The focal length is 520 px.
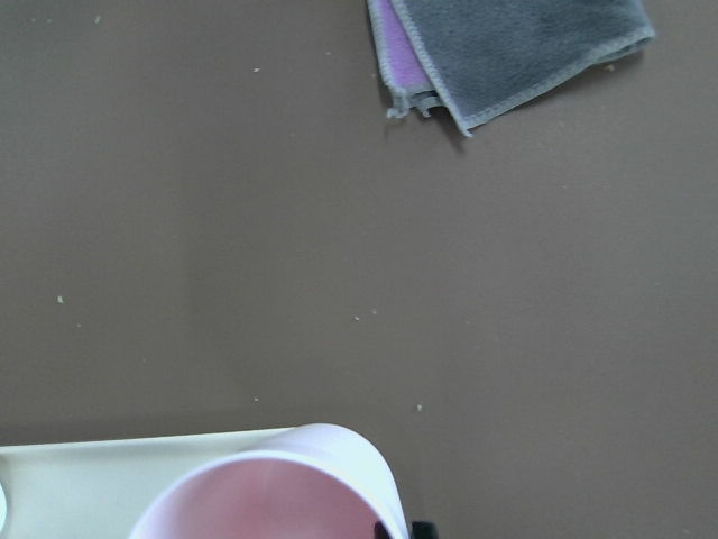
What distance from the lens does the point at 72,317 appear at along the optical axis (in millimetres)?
294

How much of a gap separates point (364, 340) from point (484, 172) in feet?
0.35

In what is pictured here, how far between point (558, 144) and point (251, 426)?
213mm

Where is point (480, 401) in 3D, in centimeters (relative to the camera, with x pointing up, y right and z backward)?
(-6.5, 5.9, -25.3)

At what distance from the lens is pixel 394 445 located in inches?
10.13

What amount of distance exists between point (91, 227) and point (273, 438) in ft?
0.55

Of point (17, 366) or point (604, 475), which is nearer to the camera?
point (604, 475)

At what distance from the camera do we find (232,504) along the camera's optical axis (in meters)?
0.21

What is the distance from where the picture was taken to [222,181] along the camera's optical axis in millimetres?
289

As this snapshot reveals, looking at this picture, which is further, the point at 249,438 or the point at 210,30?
the point at 210,30

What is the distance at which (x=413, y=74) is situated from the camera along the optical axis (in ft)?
0.88

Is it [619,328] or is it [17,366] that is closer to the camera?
[619,328]

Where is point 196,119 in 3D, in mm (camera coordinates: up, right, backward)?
(85, -93, -296)

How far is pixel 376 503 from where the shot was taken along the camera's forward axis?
0.614ft

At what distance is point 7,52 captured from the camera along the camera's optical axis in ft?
1.06

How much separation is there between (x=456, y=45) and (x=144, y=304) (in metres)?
0.22

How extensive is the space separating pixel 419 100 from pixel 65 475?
10.89 inches

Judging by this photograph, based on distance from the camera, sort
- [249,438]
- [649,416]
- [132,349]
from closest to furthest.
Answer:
[649,416]
[249,438]
[132,349]

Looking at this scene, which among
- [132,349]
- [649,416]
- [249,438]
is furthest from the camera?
[132,349]

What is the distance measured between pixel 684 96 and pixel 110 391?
335mm

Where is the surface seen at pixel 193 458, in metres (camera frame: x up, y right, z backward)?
(-0.100, -0.087, -0.271)

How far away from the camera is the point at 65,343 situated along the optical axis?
29.3 centimetres

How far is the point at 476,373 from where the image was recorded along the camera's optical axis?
0.837 feet
